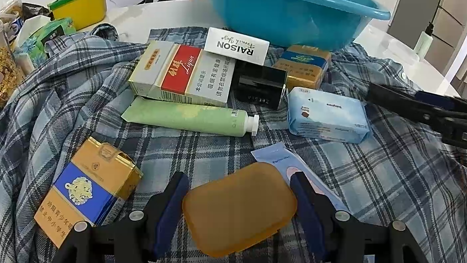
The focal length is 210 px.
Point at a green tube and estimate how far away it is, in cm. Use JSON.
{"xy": [189, 117], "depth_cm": 16.0}
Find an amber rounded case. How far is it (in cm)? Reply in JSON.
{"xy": [240, 209], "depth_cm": 9.7}
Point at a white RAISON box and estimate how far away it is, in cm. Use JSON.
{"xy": [236, 45], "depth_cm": 17.2}
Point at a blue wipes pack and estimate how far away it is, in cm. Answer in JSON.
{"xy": [328, 115], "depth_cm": 16.5}
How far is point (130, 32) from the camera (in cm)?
30.0
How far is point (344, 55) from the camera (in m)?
0.286
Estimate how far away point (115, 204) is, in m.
0.109
